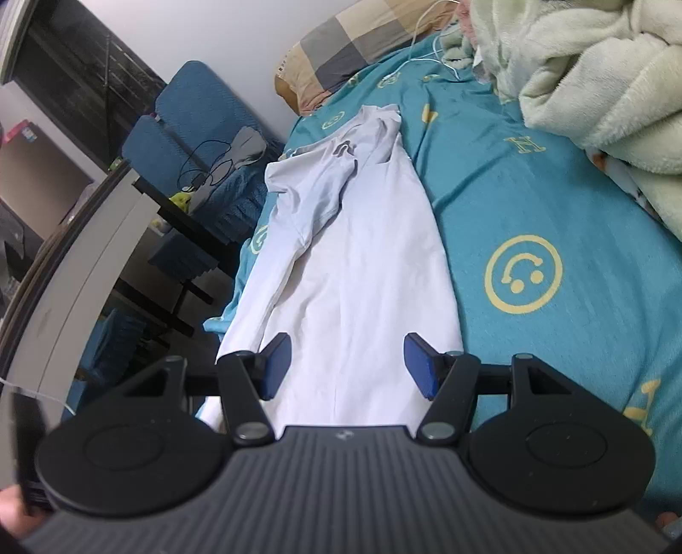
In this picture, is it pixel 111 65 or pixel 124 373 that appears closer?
pixel 111 65

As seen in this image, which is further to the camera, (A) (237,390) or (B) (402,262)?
(B) (402,262)

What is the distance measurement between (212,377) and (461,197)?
1.036 ft

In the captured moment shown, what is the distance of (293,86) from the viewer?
1.024 metres

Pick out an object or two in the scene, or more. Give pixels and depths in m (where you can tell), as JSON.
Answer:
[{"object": "checked pillow", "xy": [341, 47], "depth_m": 0.851}, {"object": "pale green blanket", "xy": [597, 85]}]

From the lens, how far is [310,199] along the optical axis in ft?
1.522

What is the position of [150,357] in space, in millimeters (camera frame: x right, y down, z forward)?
(-1257, 593, 1692)

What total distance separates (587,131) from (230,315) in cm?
53.4

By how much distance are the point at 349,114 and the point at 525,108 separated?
0.565 meters

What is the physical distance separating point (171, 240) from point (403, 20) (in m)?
1.224

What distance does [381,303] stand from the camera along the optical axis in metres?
0.279

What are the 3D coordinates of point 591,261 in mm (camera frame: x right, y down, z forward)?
(203, -3, 205)

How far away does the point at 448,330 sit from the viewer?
234mm

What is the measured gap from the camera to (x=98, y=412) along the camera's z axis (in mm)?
50

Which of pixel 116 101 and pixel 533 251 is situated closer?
pixel 533 251

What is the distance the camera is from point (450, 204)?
1.092ft

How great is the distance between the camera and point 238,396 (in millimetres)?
70

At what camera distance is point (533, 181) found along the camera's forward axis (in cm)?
29.2
